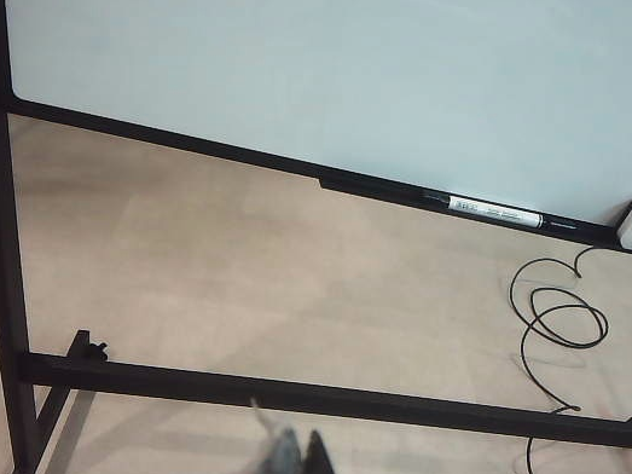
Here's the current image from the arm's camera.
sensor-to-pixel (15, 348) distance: 70.9cm.
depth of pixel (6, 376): 73.7cm.
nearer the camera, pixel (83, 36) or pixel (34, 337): Pixel (83, 36).
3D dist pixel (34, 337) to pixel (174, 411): 33.4cm.
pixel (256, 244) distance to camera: 155.6cm.
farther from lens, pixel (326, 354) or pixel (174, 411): Pixel (326, 354).
